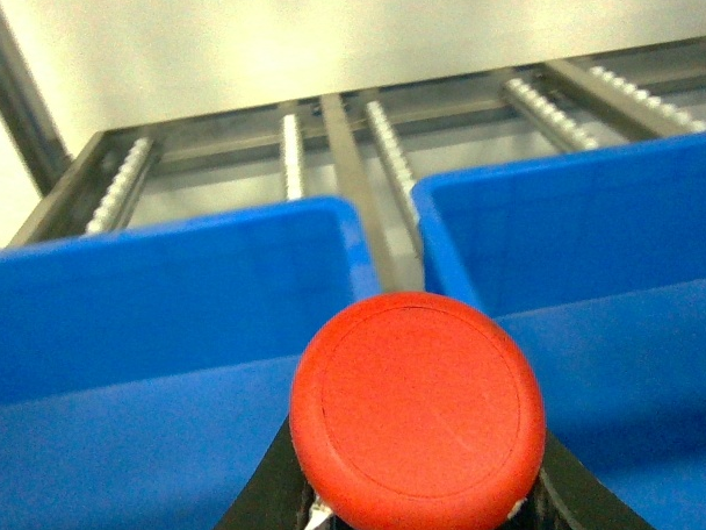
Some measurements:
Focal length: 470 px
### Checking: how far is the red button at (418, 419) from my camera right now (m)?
0.062 meters

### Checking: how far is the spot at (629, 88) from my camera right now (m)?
0.850 meters

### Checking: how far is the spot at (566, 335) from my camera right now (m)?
0.419 meters

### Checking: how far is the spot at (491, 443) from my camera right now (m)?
0.060 meters

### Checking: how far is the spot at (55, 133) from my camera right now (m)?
0.773 meters

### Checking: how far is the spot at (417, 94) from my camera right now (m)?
0.925 meters

